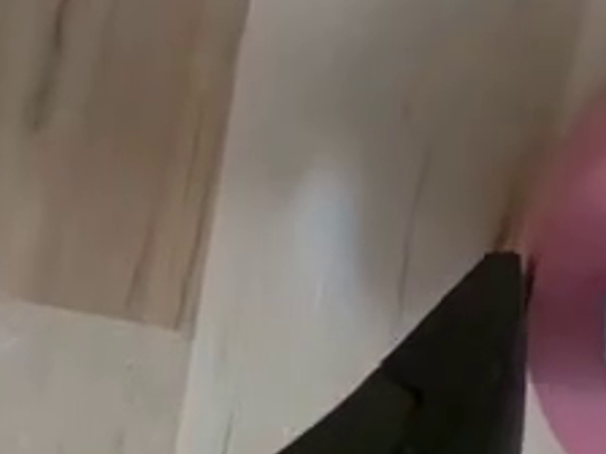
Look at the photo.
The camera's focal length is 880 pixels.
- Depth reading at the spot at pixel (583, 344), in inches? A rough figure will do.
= 4
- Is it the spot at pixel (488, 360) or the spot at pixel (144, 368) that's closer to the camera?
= spot at pixel (488, 360)
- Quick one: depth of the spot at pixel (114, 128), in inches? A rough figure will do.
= 5
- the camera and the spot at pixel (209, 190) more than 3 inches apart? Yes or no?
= yes
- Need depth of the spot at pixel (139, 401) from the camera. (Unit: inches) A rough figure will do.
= 5
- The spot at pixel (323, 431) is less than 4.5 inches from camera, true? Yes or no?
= yes
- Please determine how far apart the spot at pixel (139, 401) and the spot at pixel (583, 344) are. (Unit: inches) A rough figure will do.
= 3
